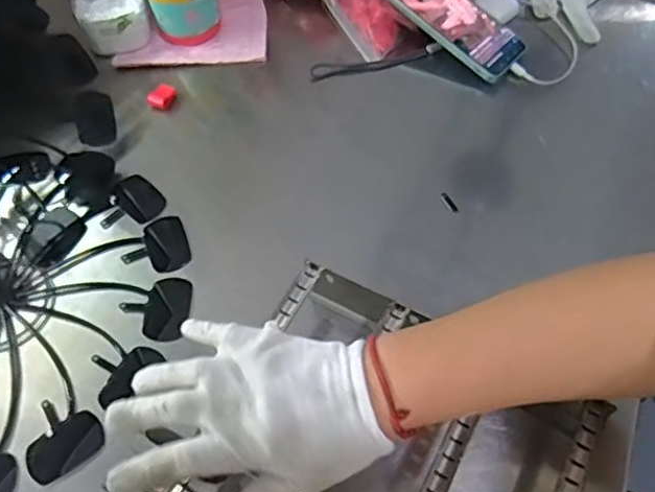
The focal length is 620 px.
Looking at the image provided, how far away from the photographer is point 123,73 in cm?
71.8

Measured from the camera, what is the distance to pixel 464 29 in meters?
0.66

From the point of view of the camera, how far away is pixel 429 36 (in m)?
0.67

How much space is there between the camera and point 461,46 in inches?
25.68

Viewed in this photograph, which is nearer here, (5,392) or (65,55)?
(5,392)

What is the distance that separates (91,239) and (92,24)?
0.25 metres

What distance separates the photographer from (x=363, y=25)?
2.257 feet

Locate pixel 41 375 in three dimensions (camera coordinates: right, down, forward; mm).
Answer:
(-237, 106, 527)

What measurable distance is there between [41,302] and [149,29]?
0.34m

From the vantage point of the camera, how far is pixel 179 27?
685 millimetres

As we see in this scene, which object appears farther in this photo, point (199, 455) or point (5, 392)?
point (5, 392)

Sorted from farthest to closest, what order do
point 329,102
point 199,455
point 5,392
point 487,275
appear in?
point 487,275 → point 329,102 → point 5,392 → point 199,455

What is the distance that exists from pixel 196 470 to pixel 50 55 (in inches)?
20.45

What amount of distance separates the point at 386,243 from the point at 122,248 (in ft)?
1.58

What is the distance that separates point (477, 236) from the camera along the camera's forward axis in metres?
0.91

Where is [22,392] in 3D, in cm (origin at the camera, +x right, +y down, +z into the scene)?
(-24.9, 11.8, 51.9)

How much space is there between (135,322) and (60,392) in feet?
0.26

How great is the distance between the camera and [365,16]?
68.5 centimetres

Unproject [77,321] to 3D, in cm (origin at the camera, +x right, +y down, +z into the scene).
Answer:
(-21.7, 6.4, 54.9)

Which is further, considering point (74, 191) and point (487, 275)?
point (487, 275)

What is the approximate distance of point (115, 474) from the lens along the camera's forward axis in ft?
1.24

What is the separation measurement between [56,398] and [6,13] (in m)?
0.41

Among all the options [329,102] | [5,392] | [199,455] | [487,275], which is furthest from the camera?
[487,275]
